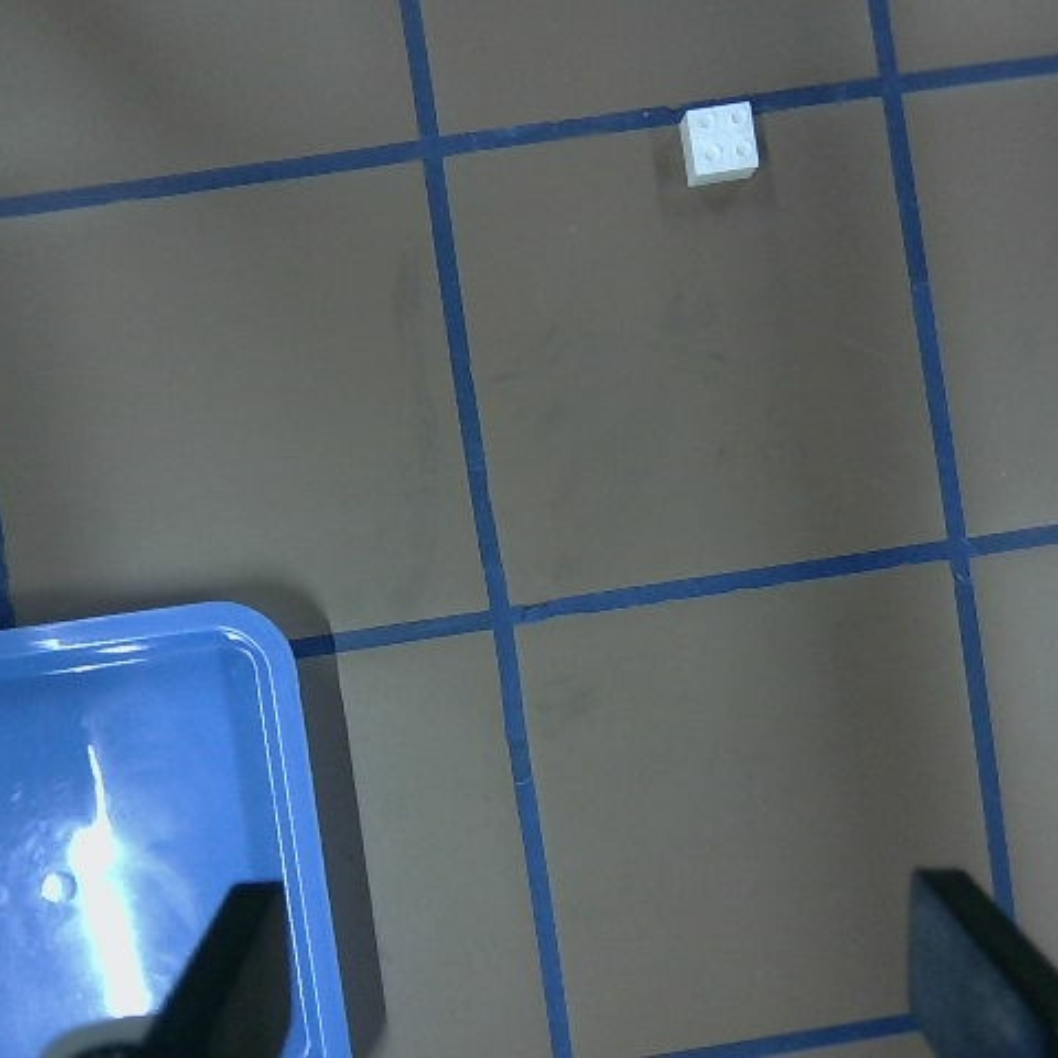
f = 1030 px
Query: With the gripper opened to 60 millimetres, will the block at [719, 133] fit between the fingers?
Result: Yes.
